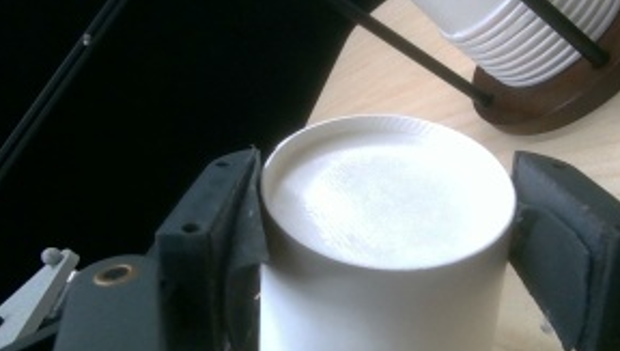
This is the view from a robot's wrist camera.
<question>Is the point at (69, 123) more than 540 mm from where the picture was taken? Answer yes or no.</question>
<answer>yes</answer>
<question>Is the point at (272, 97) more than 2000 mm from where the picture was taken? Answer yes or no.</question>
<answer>no</answer>
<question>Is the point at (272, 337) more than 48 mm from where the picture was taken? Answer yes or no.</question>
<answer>yes</answer>
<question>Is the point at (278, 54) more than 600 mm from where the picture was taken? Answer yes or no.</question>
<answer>yes</answer>
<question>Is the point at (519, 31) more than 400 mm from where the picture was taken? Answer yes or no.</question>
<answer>no</answer>
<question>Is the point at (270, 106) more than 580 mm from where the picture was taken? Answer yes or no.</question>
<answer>yes</answer>
